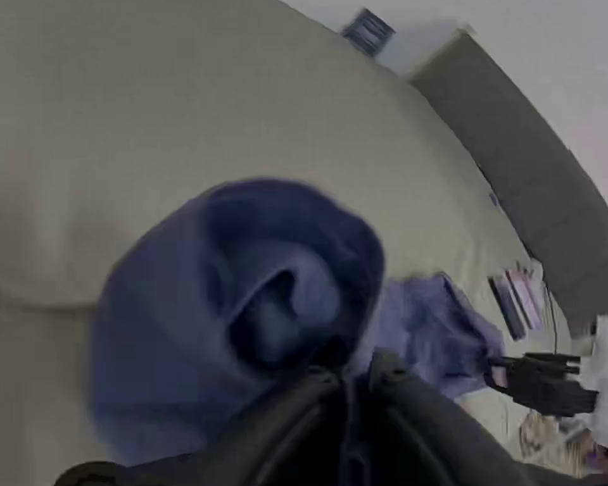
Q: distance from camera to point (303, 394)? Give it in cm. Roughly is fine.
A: Roughly 9 centimetres from the viewpoint.
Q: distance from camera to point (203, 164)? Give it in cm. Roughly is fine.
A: I'd estimate 38 centimetres.
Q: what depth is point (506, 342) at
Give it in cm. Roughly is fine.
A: Point (506, 342) sits about 61 centimetres away.
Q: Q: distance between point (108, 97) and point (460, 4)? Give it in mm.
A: Estimated: 1318 millimetres.
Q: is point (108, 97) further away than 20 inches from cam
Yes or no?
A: No
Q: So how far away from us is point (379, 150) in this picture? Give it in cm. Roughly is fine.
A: Looks like 70 centimetres.
